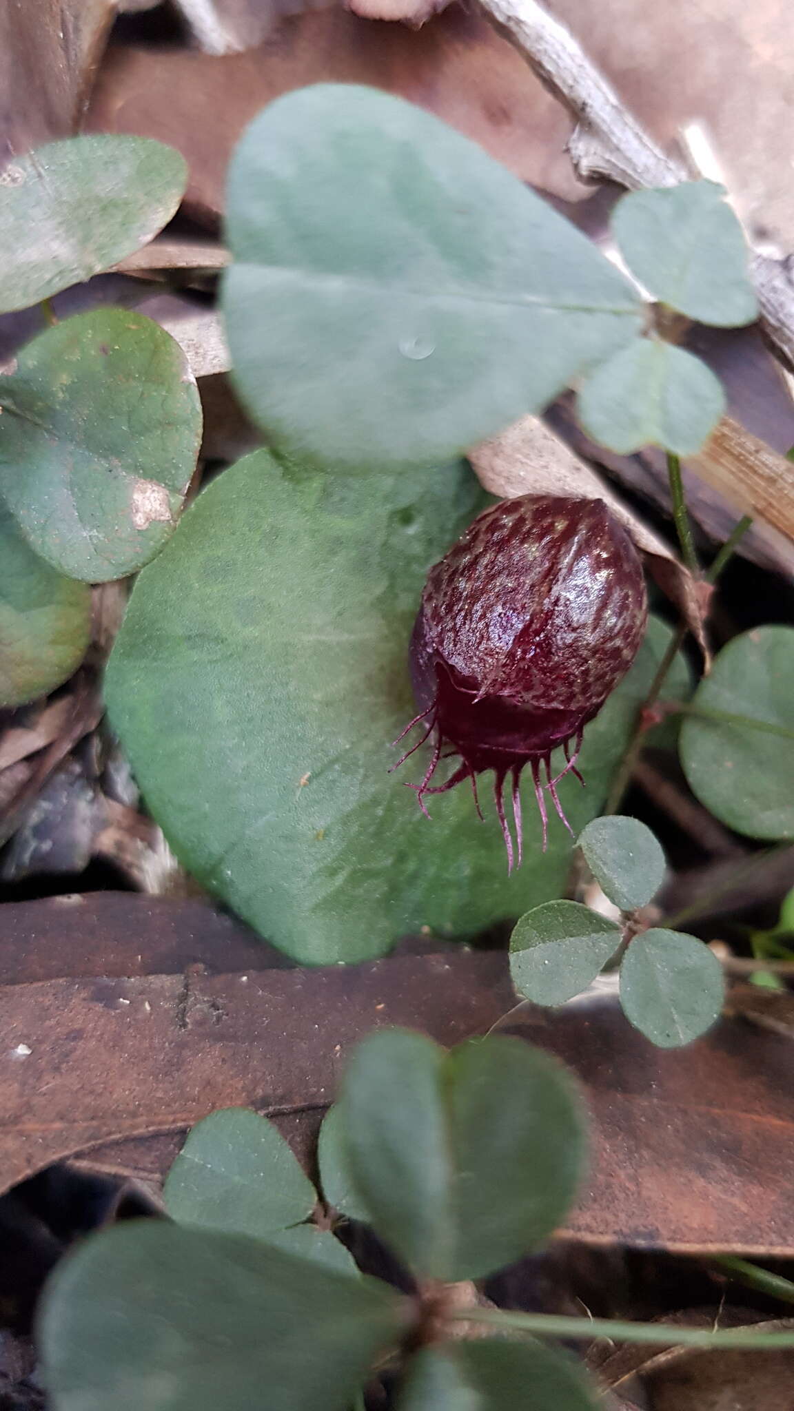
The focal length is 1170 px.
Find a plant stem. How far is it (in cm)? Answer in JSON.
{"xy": [668, 655], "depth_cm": 7.7}
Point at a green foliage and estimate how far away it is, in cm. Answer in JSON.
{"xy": [314, 714], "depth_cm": 7.4}
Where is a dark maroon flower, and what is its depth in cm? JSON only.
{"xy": [524, 642], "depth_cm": 6.6}
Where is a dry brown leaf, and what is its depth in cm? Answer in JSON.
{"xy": [577, 479], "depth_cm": 7.4}
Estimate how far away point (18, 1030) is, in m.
0.06
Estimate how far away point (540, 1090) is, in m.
0.04
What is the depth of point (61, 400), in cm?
6.9
